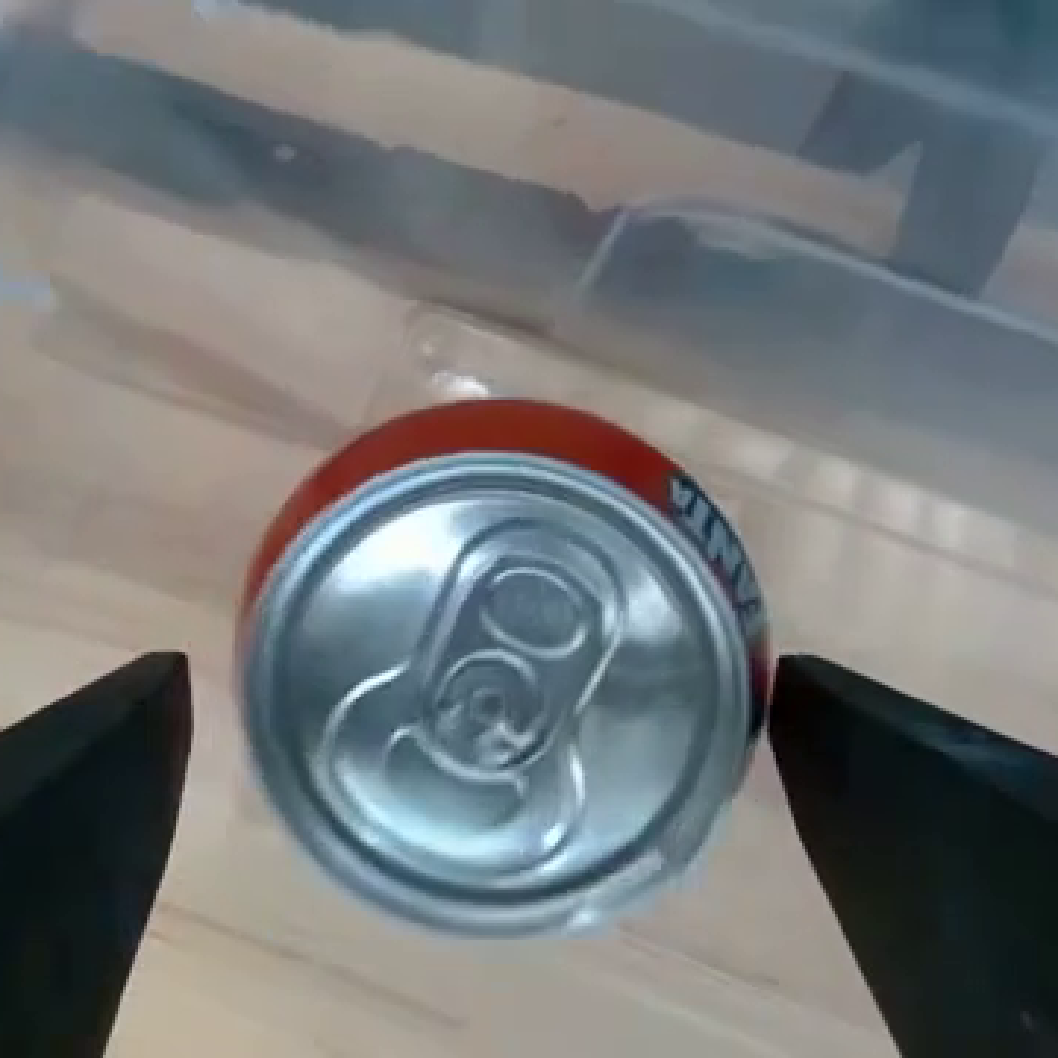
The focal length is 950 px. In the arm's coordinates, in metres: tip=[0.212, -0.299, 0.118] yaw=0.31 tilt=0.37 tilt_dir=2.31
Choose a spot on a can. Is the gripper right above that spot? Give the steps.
Can: pixel (506, 645)
Going straight down, the gripper lands at: (484, 701)
Error right in the picture: about 0.003 m
Error up in the picture: about 0.007 m
Picture right, in the arm's axes = (cos(yaw), sin(yaw)) = (cos(0.31), sin(0.31)) = (0.952, 0.305)
Picture up, in the arm's axes = (-sin(yaw), cos(yaw)) = (-0.305, 0.952)
Move = error right * picture right + error up * picture up = 0.003 * (0.952, 0.305) + 0.007 * (-0.305, 0.952) = (0.001, 0.008) m
Goal = tip + move = (0.212, -0.299) + (0.001, 0.008) = (0.213, -0.291) m
Distance to move = sqrt(0.001^2 + 0.008^2) = 0.008 m
Lined up (within 0.02 m)? 0.008 < 0.02, so yes
